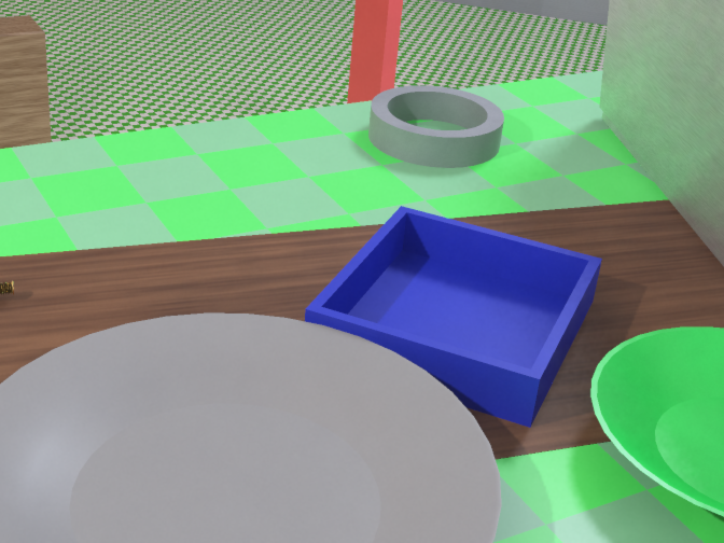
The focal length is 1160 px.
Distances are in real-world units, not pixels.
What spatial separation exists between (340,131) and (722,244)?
29.8 centimetres

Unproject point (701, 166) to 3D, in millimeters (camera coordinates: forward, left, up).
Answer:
(761, -223, 69)

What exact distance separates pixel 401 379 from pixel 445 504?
0.085 metres

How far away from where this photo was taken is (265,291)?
67.3 centimetres

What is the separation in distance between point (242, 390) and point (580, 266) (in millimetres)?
223

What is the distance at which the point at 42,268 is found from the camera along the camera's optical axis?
2.210ft

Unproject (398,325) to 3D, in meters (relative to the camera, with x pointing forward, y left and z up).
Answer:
(0.647, -0.020, -0.030)

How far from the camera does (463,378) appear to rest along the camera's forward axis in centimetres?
58.4

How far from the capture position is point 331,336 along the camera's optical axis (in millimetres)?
595

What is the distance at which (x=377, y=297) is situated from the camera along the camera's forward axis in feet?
2.202

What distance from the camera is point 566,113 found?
954 mm

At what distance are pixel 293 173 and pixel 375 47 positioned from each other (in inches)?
62.67

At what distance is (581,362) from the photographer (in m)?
0.636

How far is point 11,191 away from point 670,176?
17.72 inches

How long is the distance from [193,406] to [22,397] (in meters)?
0.082

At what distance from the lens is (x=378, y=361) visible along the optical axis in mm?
582

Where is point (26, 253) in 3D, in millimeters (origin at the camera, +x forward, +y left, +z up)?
(687, 200, 11)

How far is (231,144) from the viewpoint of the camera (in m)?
0.846
